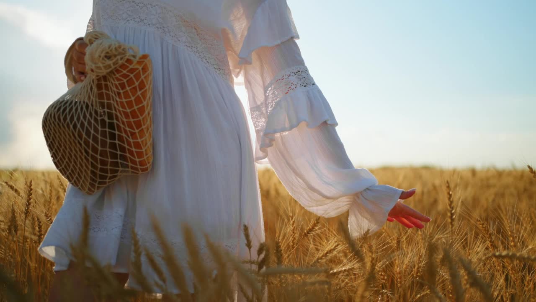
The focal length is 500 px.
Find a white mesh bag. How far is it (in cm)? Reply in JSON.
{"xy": [103, 116], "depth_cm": 113.7}
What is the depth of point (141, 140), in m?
1.139
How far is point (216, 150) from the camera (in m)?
1.304
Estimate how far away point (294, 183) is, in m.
1.542
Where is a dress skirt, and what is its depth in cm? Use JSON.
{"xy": [176, 173], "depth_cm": 126.5}
